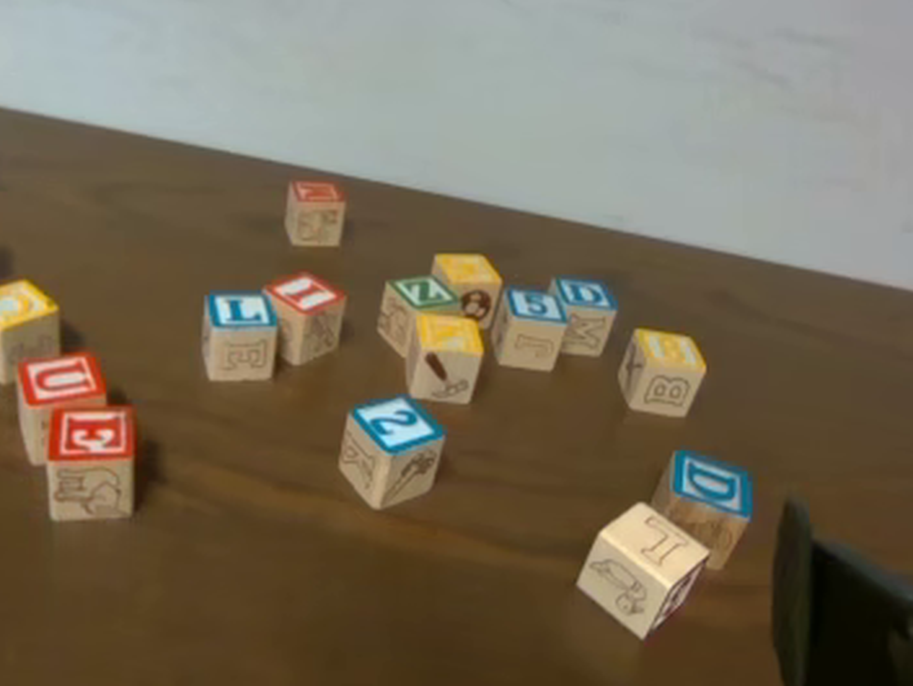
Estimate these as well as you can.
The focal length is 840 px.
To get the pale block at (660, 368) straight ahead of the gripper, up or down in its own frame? Down
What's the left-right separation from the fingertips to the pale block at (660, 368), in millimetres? Right by 153 mm
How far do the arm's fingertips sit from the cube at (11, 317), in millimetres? 304 mm
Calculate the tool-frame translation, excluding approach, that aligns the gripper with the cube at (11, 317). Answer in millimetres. Left by 146 mm and down by 76 mm
